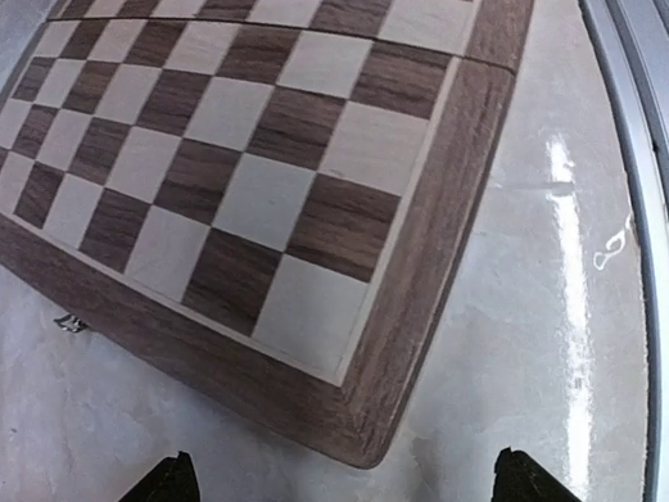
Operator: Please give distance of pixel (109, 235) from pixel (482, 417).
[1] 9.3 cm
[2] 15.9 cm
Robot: [2] 15.9 cm
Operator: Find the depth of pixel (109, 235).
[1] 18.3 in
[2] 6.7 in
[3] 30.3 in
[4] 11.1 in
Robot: [2] 6.7 in
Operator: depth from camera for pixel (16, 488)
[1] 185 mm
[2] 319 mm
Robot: [1] 185 mm
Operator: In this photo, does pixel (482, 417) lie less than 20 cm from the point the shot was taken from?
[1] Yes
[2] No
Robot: [1] Yes
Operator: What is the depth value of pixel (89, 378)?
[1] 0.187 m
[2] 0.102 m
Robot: [1] 0.187 m
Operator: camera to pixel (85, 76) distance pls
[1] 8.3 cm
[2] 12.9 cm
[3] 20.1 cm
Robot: [3] 20.1 cm
